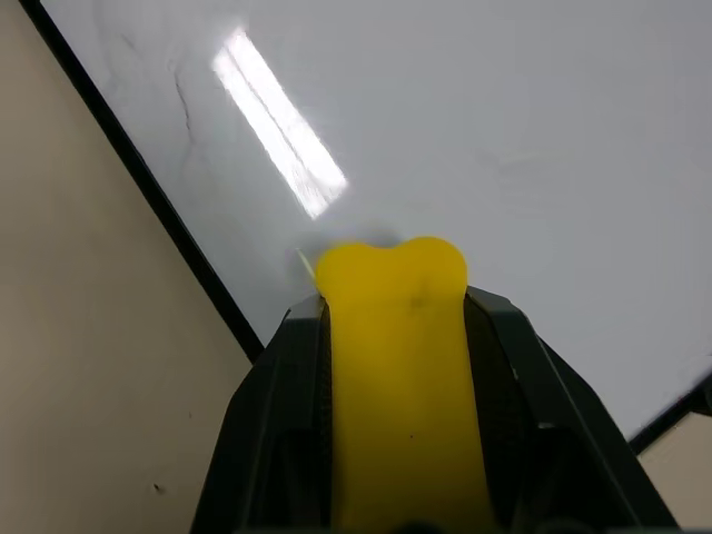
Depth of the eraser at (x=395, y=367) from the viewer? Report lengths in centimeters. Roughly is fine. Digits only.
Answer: 8
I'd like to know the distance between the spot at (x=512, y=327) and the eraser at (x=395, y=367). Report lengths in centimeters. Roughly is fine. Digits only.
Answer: 2
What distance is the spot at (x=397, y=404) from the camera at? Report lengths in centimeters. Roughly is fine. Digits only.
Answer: 8
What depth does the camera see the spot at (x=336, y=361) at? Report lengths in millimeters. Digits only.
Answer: 84
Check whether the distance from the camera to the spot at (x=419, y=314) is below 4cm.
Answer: No
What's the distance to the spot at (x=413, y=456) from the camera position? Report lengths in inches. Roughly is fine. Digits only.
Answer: 3
